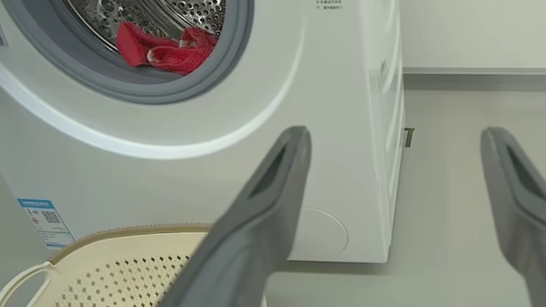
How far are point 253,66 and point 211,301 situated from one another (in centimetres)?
47.9

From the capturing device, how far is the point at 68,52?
0.633 m

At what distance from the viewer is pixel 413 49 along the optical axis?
3.497 ft

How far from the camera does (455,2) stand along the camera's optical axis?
0.967 metres

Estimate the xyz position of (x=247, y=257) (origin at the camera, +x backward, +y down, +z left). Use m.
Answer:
(-0.081, 0.018, 0.004)

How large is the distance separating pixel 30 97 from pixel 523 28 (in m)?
0.982

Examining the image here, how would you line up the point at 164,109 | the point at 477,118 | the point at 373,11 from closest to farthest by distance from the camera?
1. the point at 373,11
2. the point at 164,109
3. the point at 477,118

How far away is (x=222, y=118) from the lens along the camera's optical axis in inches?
23.26

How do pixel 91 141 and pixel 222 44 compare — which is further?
pixel 91 141

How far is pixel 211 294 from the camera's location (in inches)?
2.86

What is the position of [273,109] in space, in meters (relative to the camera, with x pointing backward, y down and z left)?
(-0.542, -0.053, 0.000)

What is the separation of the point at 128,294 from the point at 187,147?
228 millimetres

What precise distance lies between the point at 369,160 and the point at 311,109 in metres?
0.098

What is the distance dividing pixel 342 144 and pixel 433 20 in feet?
2.109

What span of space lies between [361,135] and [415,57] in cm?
65.3

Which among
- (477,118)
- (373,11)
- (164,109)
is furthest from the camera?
(477,118)

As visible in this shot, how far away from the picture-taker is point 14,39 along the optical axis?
2.061 ft

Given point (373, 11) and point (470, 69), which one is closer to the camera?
point (373, 11)

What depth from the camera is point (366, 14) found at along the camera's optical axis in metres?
0.462

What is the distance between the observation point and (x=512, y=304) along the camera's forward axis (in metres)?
0.550

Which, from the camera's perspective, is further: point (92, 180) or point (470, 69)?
point (470, 69)

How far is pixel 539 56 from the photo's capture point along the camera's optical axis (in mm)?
964

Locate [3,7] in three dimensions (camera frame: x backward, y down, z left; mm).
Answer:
(-608, -181, 326)
